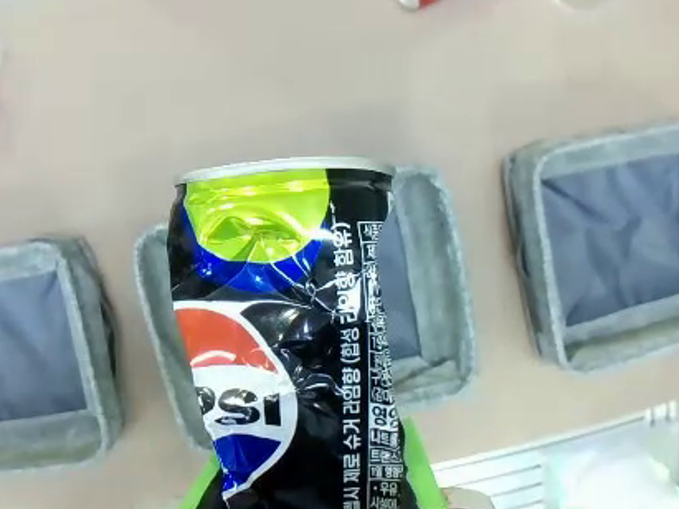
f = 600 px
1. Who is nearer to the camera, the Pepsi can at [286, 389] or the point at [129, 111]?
the Pepsi can at [286, 389]
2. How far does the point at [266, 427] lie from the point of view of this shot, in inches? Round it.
approximately 5 in
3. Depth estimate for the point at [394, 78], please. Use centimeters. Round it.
approximately 59 cm
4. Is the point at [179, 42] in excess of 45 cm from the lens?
yep
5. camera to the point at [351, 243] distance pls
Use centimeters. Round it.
approximately 12 cm
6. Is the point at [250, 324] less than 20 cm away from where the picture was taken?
yep
